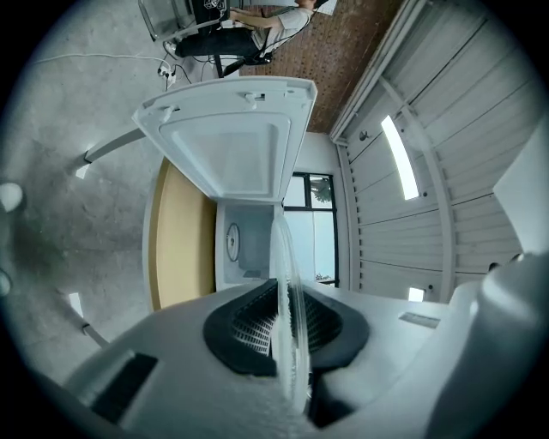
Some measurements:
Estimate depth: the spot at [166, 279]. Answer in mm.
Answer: 211 millimetres
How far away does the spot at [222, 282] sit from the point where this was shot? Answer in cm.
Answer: 41.0 centimetres
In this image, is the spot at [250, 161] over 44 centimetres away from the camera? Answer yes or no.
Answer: no
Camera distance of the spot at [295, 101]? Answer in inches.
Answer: 4.7 inches
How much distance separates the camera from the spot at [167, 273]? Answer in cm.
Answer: 21.6 centimetres
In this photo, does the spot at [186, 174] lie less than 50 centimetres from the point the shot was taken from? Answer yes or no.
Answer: yes
